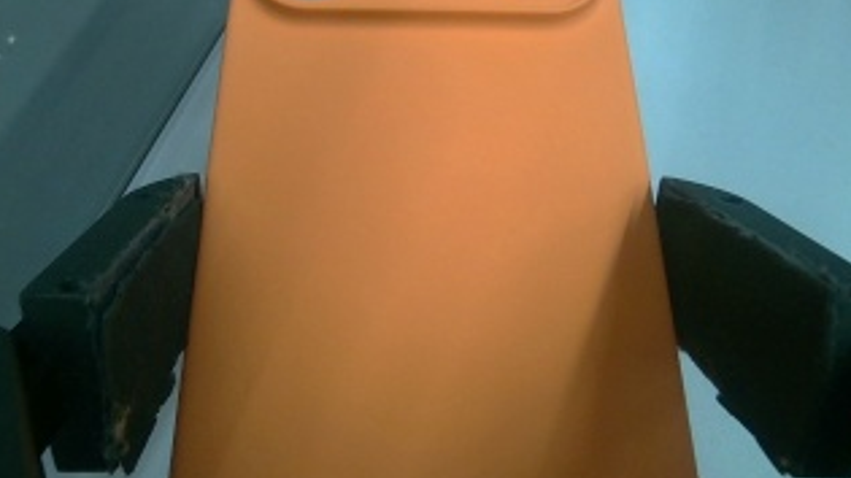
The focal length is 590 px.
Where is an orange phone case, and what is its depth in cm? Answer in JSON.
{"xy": [433, 355], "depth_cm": 7.8}
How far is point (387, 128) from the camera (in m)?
0.090
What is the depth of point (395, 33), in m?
0.095
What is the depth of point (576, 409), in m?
0.075
